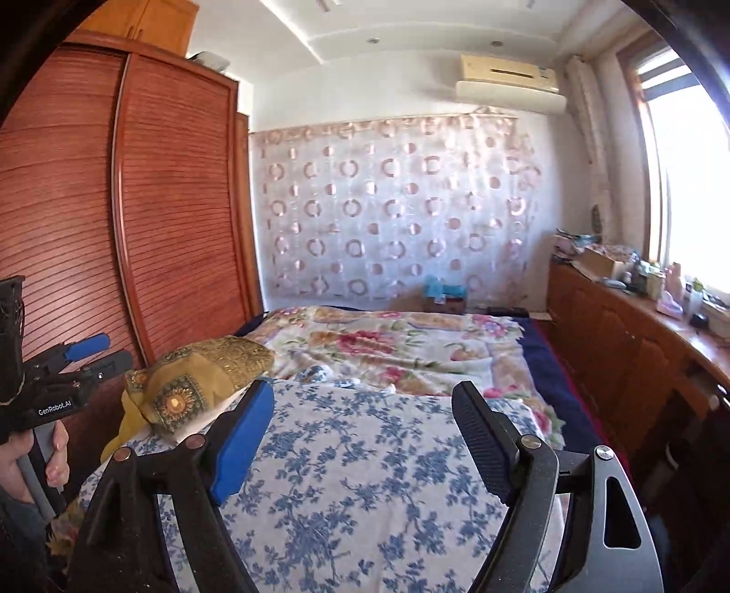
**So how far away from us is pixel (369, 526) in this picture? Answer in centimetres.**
21.8 centimetres

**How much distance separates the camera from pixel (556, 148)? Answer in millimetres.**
1547 millimetres

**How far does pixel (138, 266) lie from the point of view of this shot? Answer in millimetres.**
717 millimetres

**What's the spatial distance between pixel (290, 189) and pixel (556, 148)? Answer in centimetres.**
216.8 centimetres

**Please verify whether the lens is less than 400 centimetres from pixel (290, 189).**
Yes

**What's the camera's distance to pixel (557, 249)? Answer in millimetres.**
1758 millimetres

